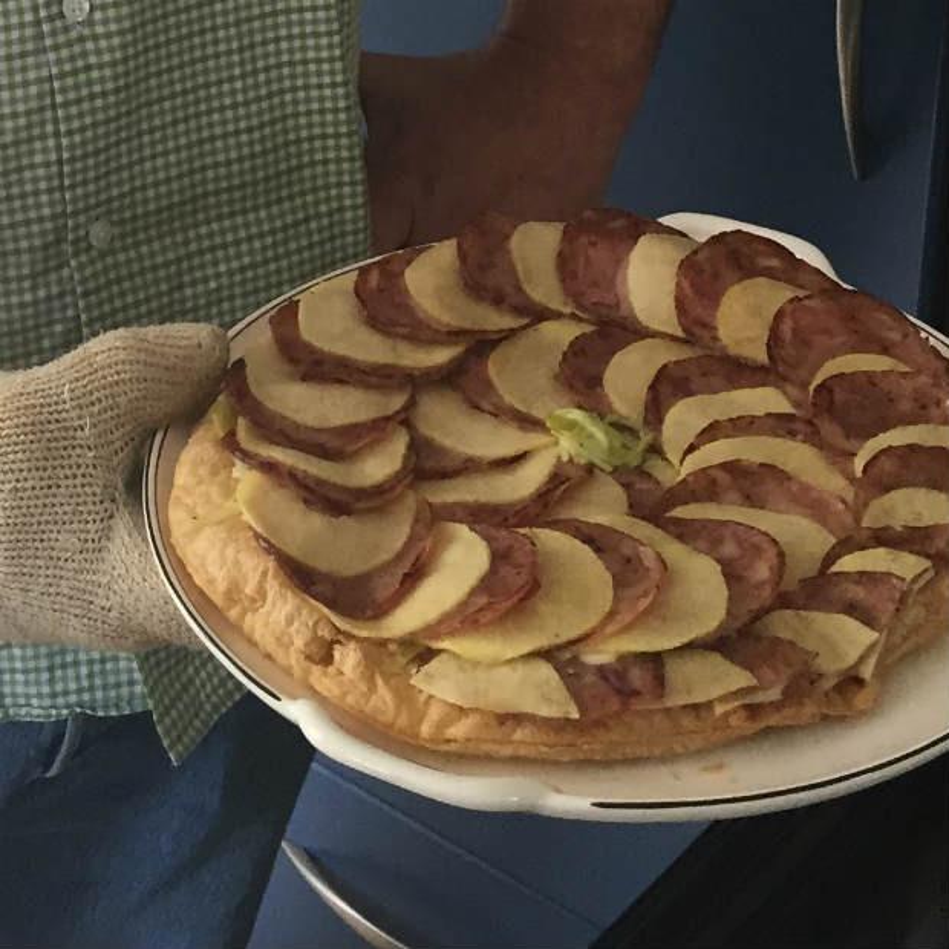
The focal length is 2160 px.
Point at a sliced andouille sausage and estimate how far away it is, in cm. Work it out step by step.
Position in the image: (352, 340)
Edges: (271, 314), (449, 371)
Span in pixels = √((449 - 271)² + (371 - 314)²) = 187 px
Physical span ≈ 6.3 cm
Depth = focal length · physical span / span in pixels = 2160 · 6.3 / 187 = 72.8 cm
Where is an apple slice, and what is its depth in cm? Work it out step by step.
Position in the image: (323, 528)
Edges: (239, 507), (404, 544)
Span in pixels = √((404 - 239)² + (544 - 507)²) = 169 px
Physical span ≈ 5.2 cm
Depth = focal length · physical span / span in pixels = 2160 · 5.2 / 169 = 66.5 cm
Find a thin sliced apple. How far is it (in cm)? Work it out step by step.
Position in the image: (547, 608)
Edges: (472, 660), (600, 560)
Span in pixels = √((600 - 472)² + (660 - 560)²) = 162 px
Physical span ≈ 4.8 cm
Depth = focal length · physical span / span in pixels = 2160 · 4.8 / 162 = 64.0 cm
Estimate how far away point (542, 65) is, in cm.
86.0
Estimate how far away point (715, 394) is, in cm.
73.9
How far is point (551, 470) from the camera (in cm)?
70.4
